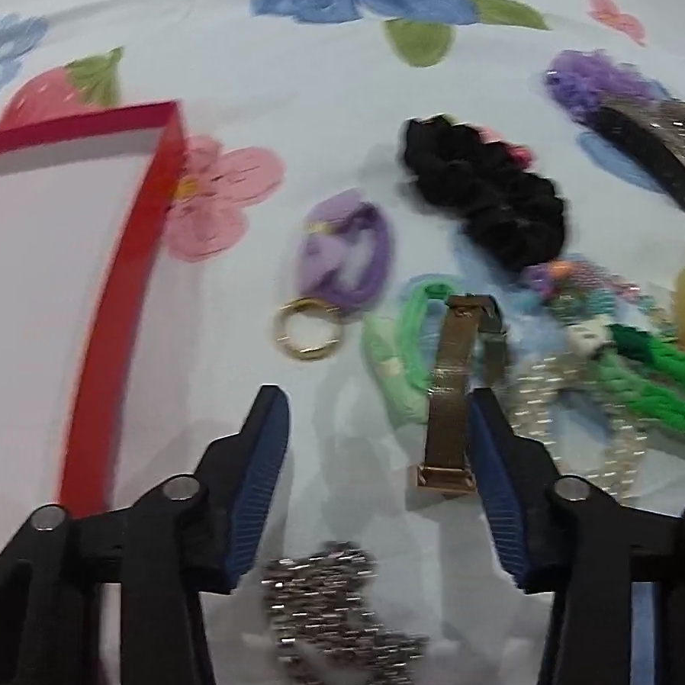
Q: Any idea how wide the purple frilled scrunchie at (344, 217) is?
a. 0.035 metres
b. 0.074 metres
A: a
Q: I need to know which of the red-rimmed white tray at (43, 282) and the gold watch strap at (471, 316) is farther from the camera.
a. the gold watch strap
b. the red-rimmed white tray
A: b
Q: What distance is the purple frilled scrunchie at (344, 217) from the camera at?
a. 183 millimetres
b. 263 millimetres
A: a
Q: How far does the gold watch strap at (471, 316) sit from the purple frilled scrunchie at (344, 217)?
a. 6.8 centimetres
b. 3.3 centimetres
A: a
